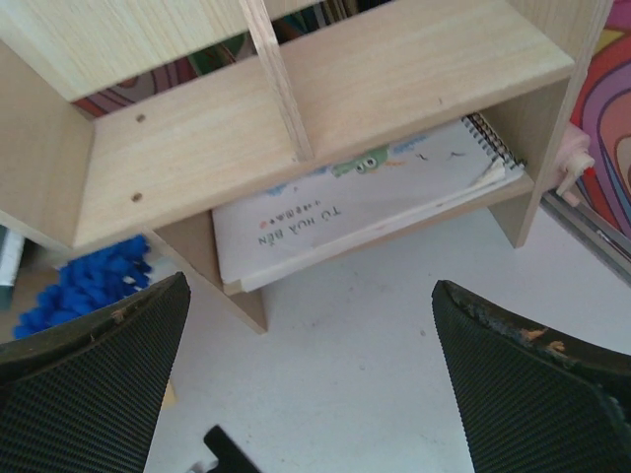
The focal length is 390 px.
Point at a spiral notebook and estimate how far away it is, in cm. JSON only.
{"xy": [274, 232], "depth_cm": 38.3}
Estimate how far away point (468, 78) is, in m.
0.268
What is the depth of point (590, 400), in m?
0.066
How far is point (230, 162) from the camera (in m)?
0.286
